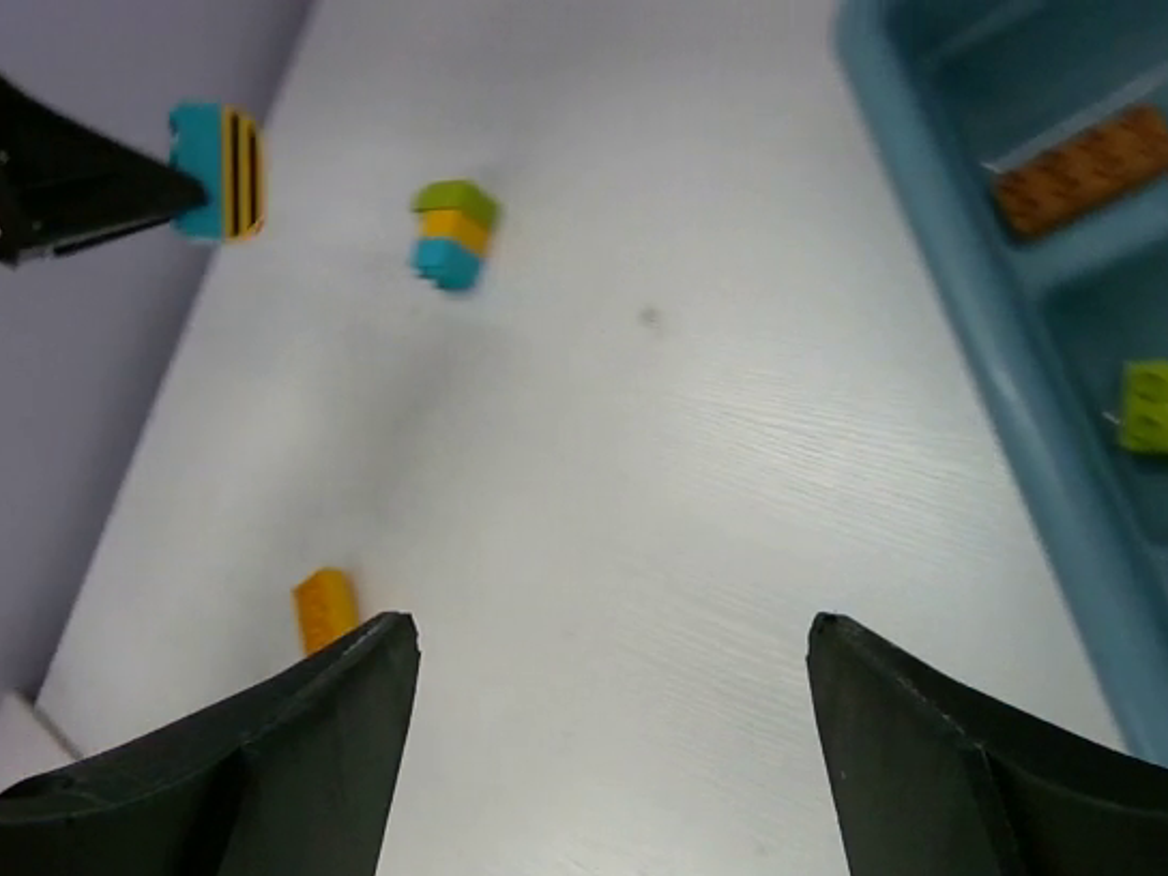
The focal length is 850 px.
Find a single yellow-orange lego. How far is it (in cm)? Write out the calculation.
Position in the image: (325, 606)
Edges: (297, 615), (356, 603)
Span in pixels = √((356 - 297)² + (615 - 603)²) = 60 px
Physical span ≈ 3.8 cm
Depth = focal length × physical span / span in pixels = 850 × 3.8 / 60 = 53.8 cm
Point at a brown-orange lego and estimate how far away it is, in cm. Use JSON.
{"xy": [1087, 168], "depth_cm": 34.0}
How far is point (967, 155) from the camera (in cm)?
35.8
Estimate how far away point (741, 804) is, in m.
0.372
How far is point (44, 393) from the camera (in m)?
0.697
